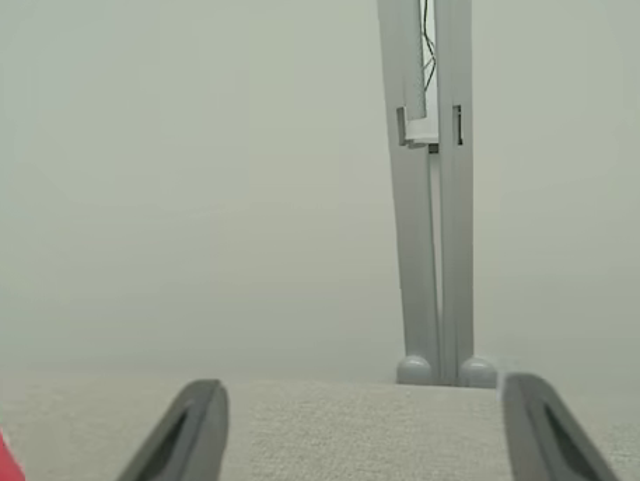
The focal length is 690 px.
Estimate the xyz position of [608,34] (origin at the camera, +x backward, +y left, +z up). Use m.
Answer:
(-0.594, -0.240, 0.168)

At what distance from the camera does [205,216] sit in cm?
76.5

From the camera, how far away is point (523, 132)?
0.639 m

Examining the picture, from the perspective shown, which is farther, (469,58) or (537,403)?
(469,58)

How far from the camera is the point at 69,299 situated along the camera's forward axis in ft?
2.827

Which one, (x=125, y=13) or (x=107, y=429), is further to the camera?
(x=125, y=13)

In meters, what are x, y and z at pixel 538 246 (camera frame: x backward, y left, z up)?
(-0.664, -0.211, -0.006)

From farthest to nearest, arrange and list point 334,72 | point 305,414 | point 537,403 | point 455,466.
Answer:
point 334,72 → point 305,414 → point 455,466 → point 537,403

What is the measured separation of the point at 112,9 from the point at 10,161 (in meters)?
0.226

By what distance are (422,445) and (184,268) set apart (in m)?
0.479

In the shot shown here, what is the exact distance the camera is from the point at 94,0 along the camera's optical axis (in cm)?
72.8

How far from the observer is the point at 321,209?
72.0cm

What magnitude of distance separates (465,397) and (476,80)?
0.325m

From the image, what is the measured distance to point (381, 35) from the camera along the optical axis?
2.142ft

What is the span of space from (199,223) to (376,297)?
0.209m

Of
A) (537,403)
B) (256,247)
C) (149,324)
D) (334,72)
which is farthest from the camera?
(149,324)

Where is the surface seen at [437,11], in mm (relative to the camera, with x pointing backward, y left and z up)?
(-634, -104, 196)

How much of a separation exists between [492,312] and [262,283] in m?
0.250

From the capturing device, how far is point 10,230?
85.4 cm

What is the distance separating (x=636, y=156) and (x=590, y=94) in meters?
0.068

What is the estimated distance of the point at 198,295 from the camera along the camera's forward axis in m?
0.800

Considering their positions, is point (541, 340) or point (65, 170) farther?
point (65, 170)

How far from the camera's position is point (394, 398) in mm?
431
